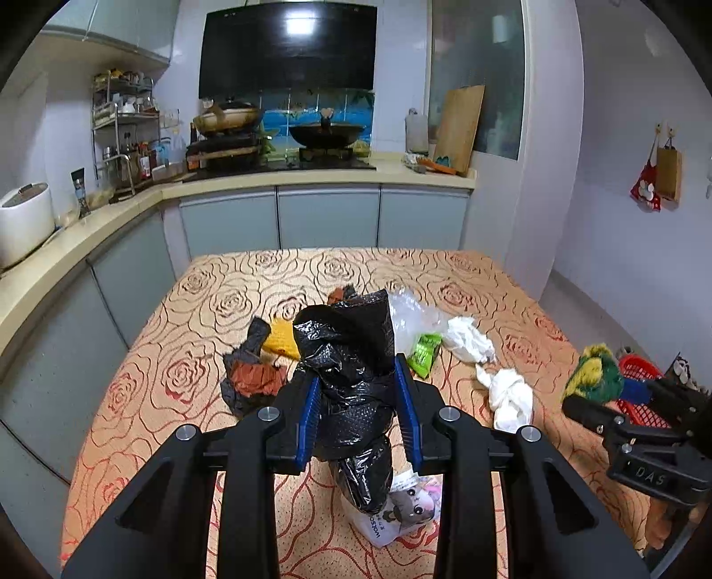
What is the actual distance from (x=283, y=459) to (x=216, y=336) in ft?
1.013

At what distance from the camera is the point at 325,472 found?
0.635 feet

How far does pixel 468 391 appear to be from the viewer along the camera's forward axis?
269 mm

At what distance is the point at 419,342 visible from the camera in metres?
0.292

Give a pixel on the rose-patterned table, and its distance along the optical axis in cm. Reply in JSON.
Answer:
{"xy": [200, 352], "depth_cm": 29.7}

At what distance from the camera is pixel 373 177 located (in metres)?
0.886

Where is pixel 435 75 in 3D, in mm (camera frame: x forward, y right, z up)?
(1051, 418, 1154)

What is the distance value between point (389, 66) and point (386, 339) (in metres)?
1.550

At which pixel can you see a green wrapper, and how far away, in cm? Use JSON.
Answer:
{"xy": [425, 354], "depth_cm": 28.2}

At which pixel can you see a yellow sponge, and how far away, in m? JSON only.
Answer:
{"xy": [281, 341], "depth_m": 0.303}

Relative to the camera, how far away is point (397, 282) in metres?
0.454

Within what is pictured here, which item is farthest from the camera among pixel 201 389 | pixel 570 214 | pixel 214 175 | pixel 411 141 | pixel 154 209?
pixel 570 214

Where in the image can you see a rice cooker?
(22, 223)

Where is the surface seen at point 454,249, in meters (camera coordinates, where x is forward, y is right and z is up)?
(1.102, 0.419, 0.199)

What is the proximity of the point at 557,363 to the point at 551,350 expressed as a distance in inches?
0.99

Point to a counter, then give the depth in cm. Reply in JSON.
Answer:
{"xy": [312, 178], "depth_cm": 85.1}

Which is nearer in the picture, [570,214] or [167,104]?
[167,104]

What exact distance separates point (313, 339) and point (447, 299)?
0.352 metres

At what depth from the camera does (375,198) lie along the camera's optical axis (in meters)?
0.928

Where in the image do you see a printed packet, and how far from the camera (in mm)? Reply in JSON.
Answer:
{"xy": [401, 512], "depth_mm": 139}

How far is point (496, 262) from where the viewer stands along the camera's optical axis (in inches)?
35.24

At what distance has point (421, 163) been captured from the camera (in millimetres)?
1012

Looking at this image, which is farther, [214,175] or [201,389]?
[214,175]
